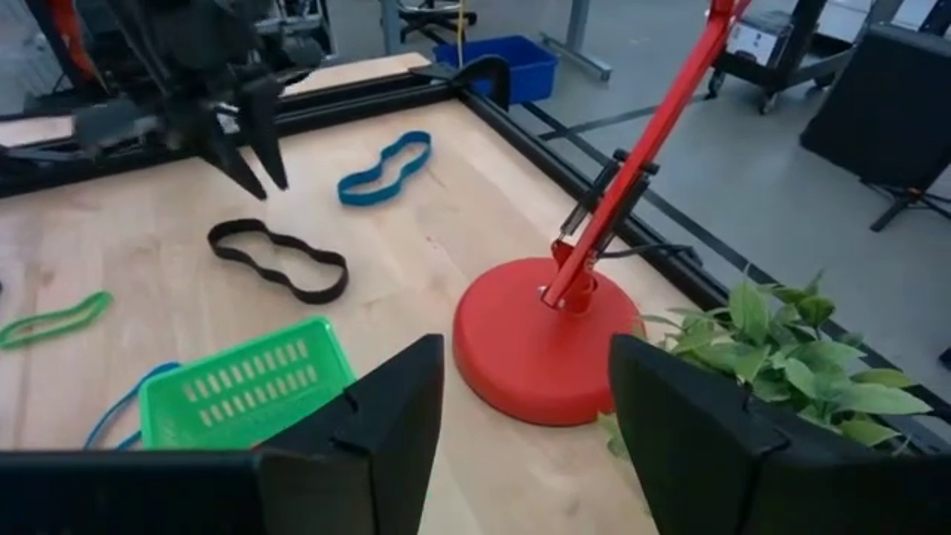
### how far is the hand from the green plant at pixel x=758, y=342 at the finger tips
about 0.134 meters

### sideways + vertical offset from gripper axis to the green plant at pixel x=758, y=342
0.103 meters to the right, 0.040 meters down

